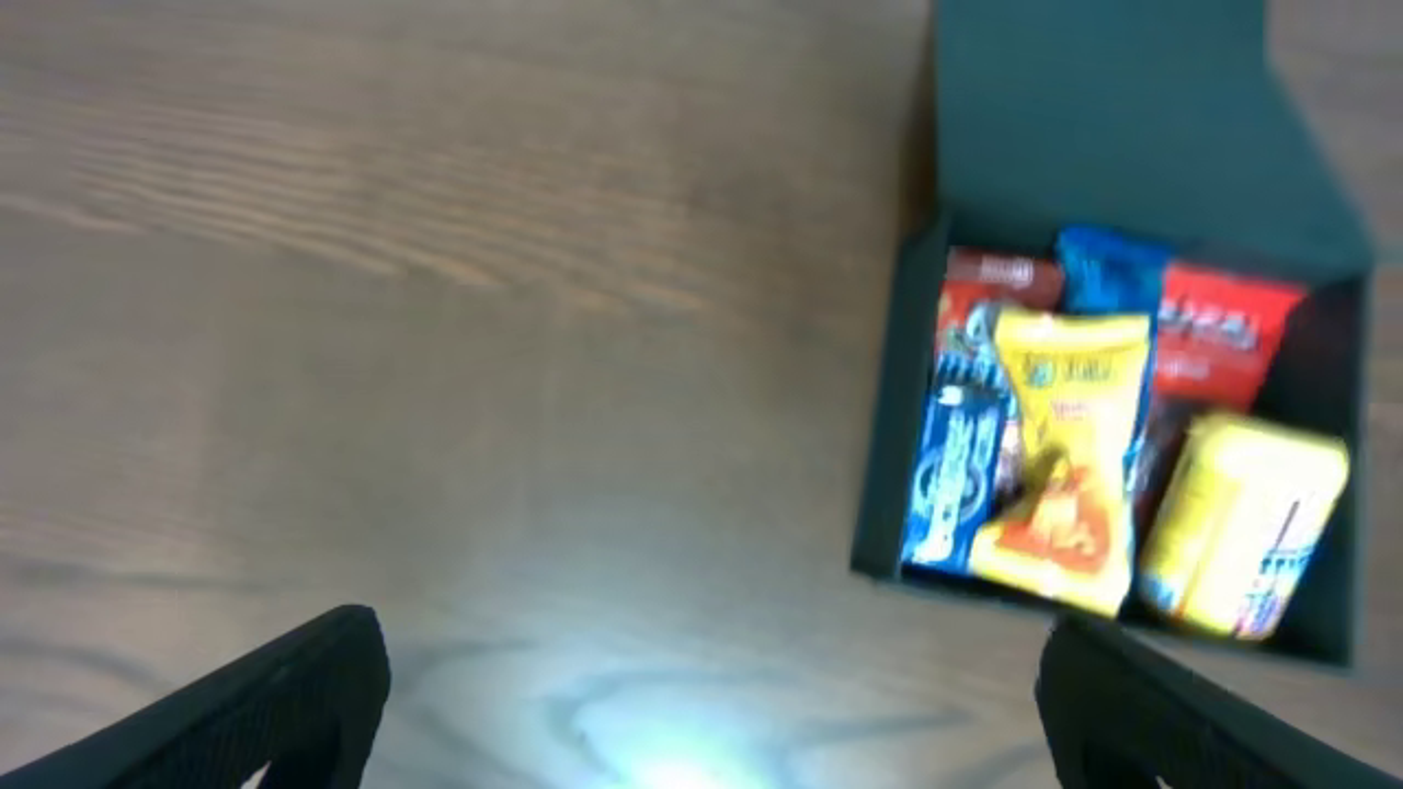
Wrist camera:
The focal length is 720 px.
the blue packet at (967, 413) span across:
33 millimetres
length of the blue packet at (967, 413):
80 millimetres
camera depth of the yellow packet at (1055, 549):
294 millimetres
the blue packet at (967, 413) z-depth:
310 millimetres
